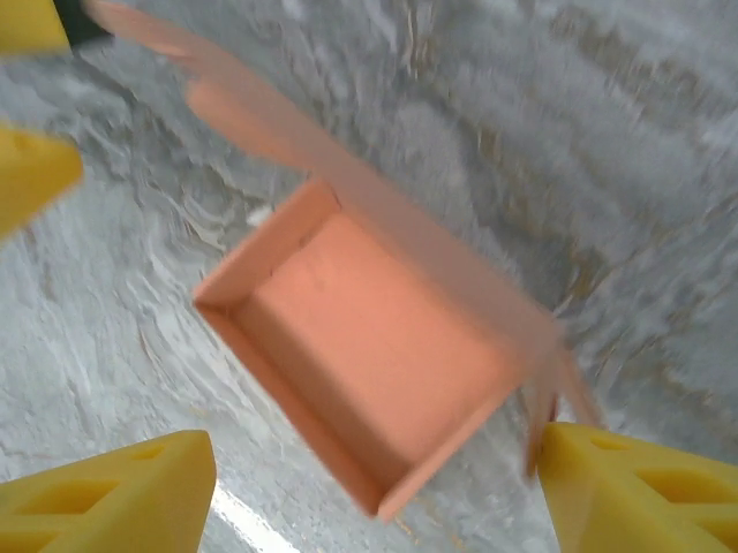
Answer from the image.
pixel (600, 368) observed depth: 231 mm.
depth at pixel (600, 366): 232 mm.
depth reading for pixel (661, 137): 257 mm.
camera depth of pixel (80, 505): 72 mm.
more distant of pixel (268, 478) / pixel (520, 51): Pixel (520, 51).
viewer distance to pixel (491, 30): 302 mm.
